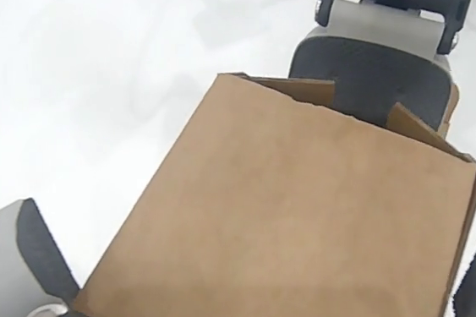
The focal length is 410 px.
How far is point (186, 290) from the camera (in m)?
0.092
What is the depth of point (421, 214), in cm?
10.2
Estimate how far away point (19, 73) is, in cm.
22.8
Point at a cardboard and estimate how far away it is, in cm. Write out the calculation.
Pixel: (286, 257)
Edges: (159, 170), (442, 311)
Size in the image = √((442 - 159)² + (311 - 170)²) = 316 px
True size ≈ 7.6 cm
Distance = focal length · true size / size in the image = 410 · 7.6 / 316 = 9.9 cm
